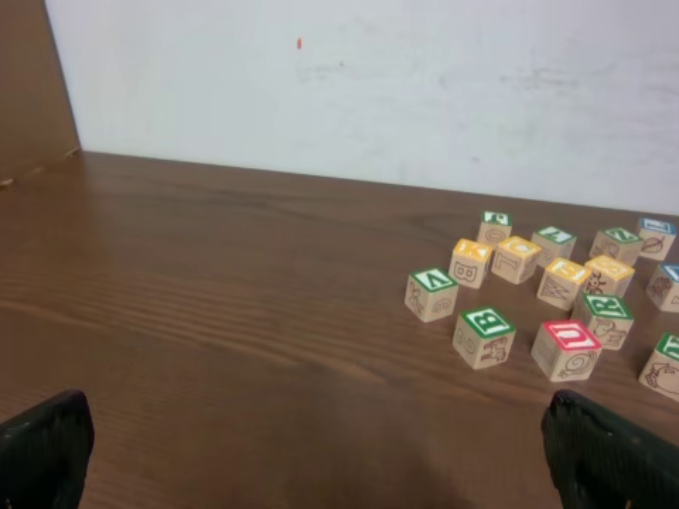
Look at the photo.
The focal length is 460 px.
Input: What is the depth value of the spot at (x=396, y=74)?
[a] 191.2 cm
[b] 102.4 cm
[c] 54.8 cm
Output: [c]
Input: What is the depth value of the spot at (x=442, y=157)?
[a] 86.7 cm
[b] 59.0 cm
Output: [b]
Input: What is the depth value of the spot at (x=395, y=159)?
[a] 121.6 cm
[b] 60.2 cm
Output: [b]
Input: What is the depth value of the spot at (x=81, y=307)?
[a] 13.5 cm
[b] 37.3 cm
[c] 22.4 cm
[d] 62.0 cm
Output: [b]
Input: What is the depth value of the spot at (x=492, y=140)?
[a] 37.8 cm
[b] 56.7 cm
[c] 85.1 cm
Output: [b]
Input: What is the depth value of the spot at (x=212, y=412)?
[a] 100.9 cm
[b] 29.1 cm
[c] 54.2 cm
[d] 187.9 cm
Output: [b]
